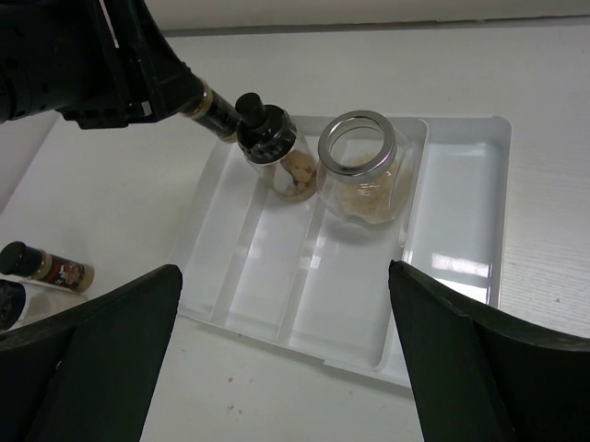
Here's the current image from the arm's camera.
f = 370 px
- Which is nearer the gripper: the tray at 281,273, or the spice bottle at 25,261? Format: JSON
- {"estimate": "tray"}
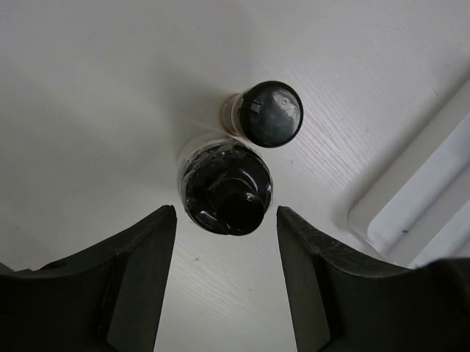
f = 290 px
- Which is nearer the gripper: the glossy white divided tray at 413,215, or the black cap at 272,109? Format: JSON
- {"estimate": "black cap"}
